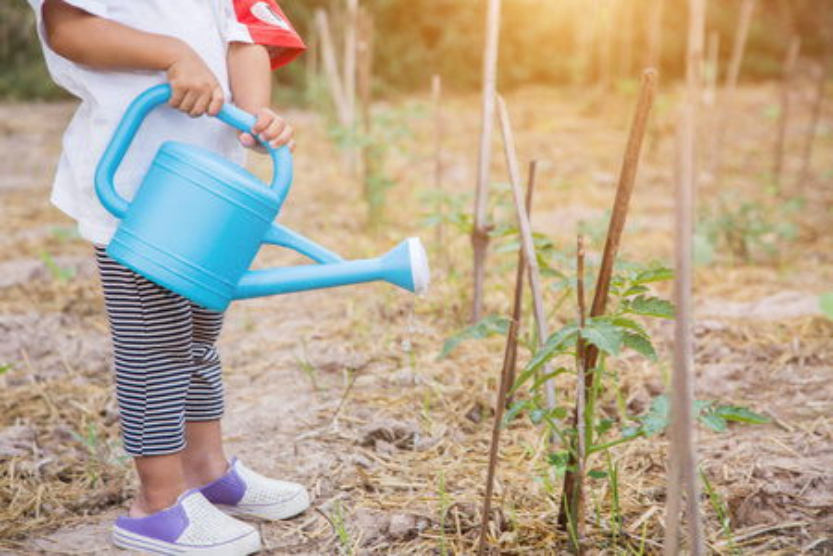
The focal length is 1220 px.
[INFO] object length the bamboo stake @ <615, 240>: 1.7 ft
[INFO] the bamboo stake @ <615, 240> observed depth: 4.5 ft
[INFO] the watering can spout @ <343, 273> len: 0.7 ft
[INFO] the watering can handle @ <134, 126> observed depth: 4.6 ft
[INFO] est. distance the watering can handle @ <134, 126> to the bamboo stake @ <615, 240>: 1.8 ft
